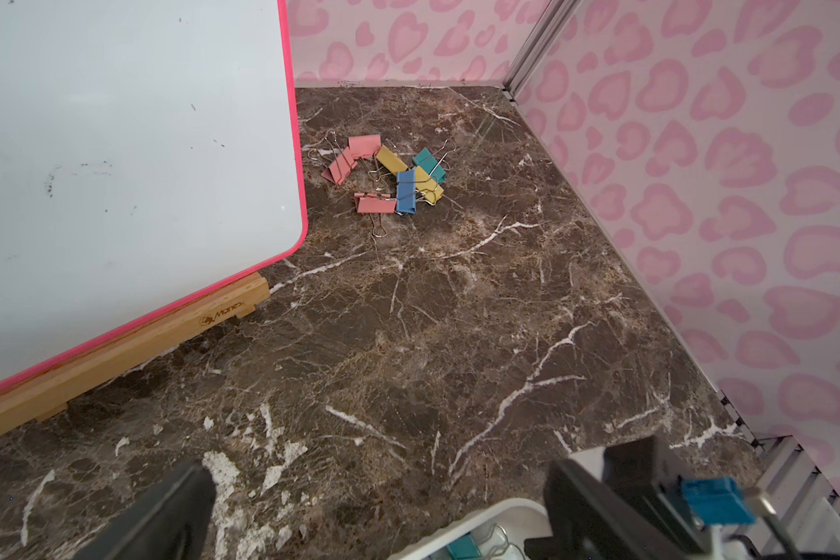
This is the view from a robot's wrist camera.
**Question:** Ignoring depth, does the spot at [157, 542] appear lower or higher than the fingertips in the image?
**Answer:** Lower

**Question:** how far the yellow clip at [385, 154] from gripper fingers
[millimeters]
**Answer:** 445

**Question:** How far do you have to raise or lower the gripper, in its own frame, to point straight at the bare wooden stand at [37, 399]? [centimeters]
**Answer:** down 8.0

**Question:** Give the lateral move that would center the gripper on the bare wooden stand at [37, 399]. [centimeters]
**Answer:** left 21.8

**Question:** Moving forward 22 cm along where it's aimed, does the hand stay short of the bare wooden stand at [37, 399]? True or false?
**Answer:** False

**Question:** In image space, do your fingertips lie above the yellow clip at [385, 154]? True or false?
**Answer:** False

